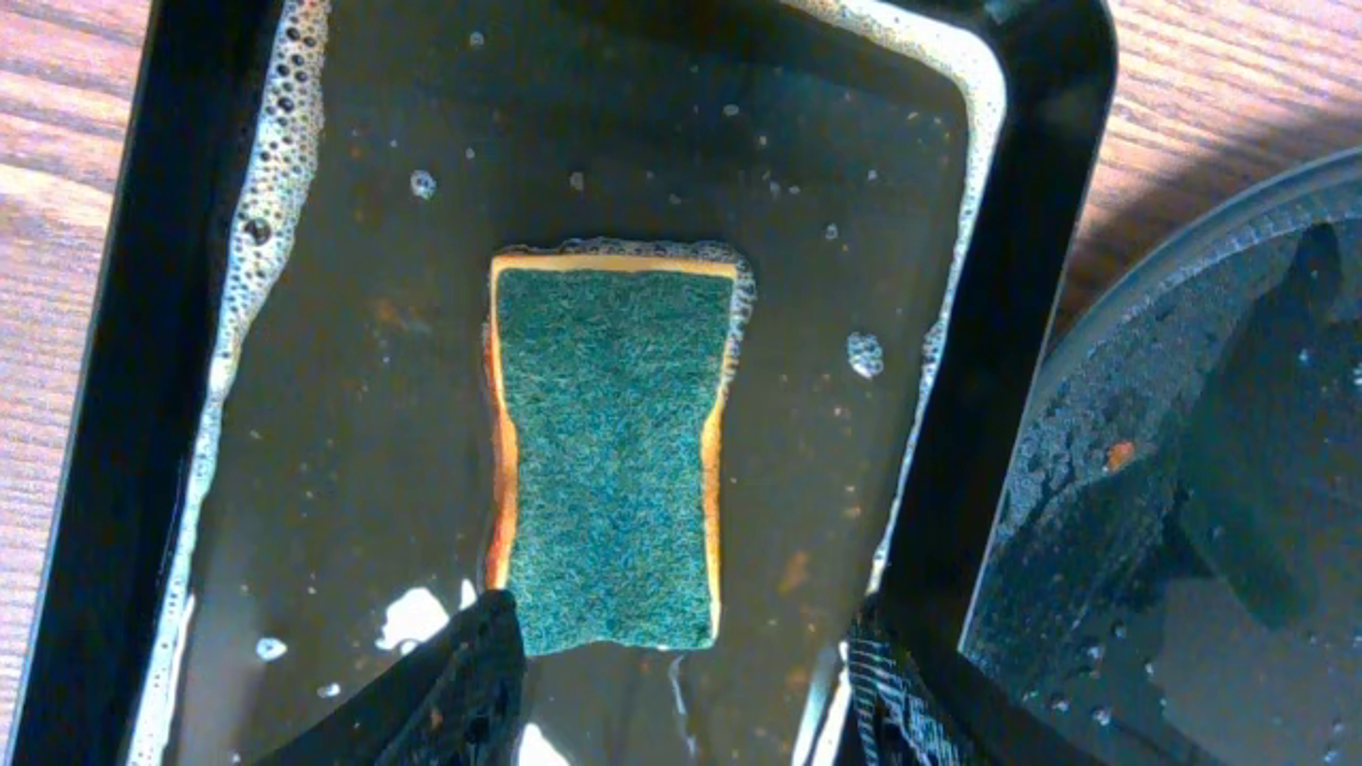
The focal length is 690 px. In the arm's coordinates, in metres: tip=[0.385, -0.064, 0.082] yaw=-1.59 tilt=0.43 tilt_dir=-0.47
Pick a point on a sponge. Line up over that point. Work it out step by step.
Sponge: pixel (622, 315)
Going straight down, the gripper lands at: (630, 519)
Gap right in the picture ≈ -0.001 m
Gap up in the picture ≈ 0.045 m
Picture right, in the arm's axes = (cos(yaw), sin(yaw)) = (cos(-1.59), sin(-1.59)) = (-0.019, -1.000)
Picture up, in the arm's axes = (-sin(yaw), cos(yaw)) = (1.000, -0.019)
Move = gap right × picture right + gap up × picture up = -0.001 × (-0.019, -1.000) + 0.045 × (1.000, -0.019) = (0.045, 0.000) m
Target = tip + move = (0.385, -0.064) + (0.045, 0.000) = (0.430, -0.064) m
Distance to move = √(0.045² + 0.000²) = 0.045 m
Lined up already (within 0.02 m)? 0.045 ≥ 0.02, so no
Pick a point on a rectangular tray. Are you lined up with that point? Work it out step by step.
Rectangular tray: pixel (1052, 41)
Going straight down, the gripper lands at: (630, 519)
Gap right in the picture ≈ 0.098 m
Gap up in the picture ≈ 0.110 m
Picture right, in the arm's axes = (cos(yaw), sin(yaw)) = (cos(-1.59), sin(-1.59)) = (-0.019, -1.000)
Picture up, in the arm's axes = (-sin(yaw), cos(yaw)) = (1.000, -0.019)
Move = gap right × picture right + gap up × picture up = 0.098 × (-0.019, -1.000) + 0.110 × (1.000, -0.019) = (0.108, -0.100) m
Target = tip + move = (0.385, -0.064) + (0.108, -0.100) = (0.493, -0.164) m
Distance to move = √(0.108² + (-0.100)²) = 0.147 m
Lined up (within 0.02 m)? 0.147 ≥ 0.02, so no
